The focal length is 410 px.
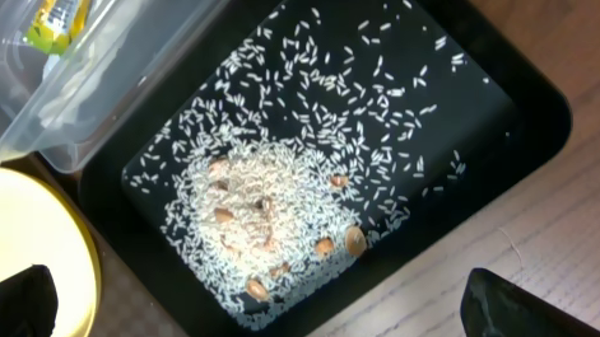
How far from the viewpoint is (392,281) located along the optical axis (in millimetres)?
294

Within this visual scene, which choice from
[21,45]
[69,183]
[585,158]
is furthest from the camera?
[69,183]

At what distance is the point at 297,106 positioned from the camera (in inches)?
11.19

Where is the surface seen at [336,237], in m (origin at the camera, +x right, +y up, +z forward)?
(0.025, -0.047, 0.294)

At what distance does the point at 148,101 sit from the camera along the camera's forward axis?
0.981 ft

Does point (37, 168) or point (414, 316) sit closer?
point (414, 316)

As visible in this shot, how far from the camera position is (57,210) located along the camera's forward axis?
0.32m

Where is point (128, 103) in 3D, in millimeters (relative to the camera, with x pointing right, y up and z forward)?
(-132, 50, 303)

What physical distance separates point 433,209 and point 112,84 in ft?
0.79

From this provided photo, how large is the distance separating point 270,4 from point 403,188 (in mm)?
152

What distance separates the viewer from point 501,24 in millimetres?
256

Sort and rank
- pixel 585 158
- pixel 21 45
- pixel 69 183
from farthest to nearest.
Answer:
1. pixel 69 183
2. pixel 21 45
3. pixel 585 158

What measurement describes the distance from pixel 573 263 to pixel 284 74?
0.22m

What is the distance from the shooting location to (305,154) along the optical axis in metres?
0.29

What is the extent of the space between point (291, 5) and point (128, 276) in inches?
9.70

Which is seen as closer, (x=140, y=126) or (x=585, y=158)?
(x=585, y=158)

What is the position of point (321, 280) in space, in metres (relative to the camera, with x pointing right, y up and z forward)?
(0.014, -0.080, 0.302)

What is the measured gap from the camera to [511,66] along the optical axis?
25.1 centimetres

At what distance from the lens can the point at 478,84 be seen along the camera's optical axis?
26.5cm

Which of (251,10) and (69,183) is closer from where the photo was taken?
(251,10)

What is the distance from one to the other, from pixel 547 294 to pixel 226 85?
249 mm

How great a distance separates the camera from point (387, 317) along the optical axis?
300 mm

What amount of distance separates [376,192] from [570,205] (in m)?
0.11
